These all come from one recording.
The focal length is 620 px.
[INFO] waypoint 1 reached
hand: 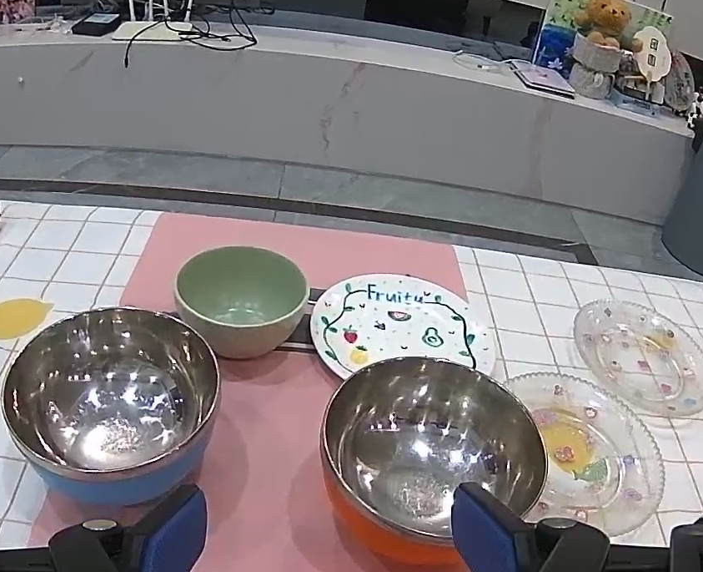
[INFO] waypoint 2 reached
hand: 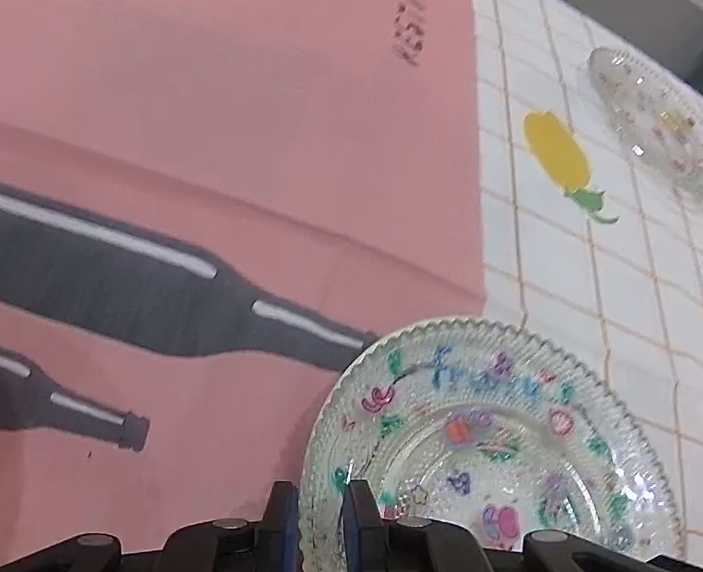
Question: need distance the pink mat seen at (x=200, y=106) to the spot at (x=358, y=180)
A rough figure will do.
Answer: 7cm

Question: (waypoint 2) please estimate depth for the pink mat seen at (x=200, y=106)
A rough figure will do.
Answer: 24cm

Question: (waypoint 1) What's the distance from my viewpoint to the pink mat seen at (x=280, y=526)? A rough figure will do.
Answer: 34cm

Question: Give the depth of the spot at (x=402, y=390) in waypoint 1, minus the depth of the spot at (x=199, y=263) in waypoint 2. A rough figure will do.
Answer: 17cm

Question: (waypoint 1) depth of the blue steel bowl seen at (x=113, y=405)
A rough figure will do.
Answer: 35cm

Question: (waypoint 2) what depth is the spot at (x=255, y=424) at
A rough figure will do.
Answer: 18cm

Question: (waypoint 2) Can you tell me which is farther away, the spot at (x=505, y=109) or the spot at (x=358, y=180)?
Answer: the spot at (x=505, y=109)

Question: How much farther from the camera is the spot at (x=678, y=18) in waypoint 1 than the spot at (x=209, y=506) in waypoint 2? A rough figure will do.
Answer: 138cm

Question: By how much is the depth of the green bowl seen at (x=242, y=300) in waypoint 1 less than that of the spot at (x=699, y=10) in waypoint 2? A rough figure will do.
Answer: 83cm

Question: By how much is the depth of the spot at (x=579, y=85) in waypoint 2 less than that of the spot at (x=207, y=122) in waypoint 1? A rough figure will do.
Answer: 112cm

